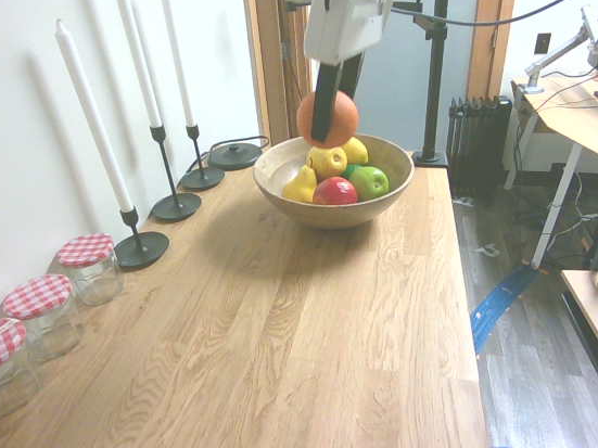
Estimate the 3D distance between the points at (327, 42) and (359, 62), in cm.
14.2
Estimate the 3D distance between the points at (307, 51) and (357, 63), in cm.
13.2
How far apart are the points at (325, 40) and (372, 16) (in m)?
0.12
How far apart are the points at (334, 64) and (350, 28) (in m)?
0.04
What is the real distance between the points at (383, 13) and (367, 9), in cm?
7.9
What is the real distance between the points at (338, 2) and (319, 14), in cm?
2.0
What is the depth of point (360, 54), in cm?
53.2
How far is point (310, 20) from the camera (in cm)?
40.6
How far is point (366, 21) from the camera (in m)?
0.48
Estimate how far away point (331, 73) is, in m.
0.47
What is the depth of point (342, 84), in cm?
55.3
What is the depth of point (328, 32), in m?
0.40
